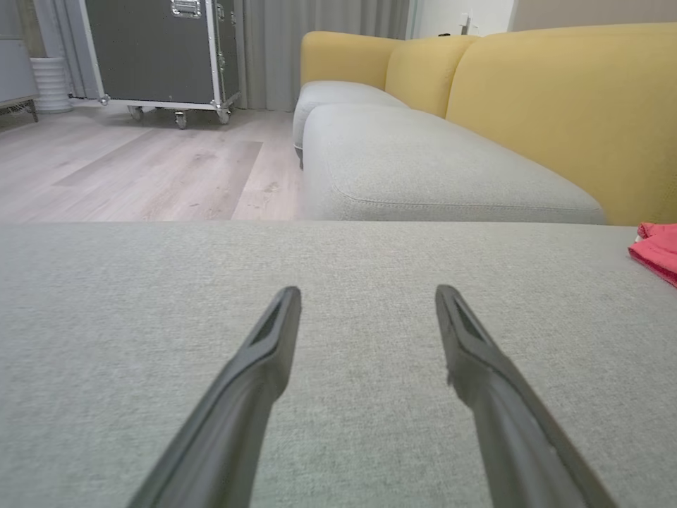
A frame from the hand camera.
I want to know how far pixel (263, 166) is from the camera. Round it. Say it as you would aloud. One hundred seventy-seven centimetres.
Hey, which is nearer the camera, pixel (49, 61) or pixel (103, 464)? Pixel (103, 464).
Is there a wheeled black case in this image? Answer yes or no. Yes.
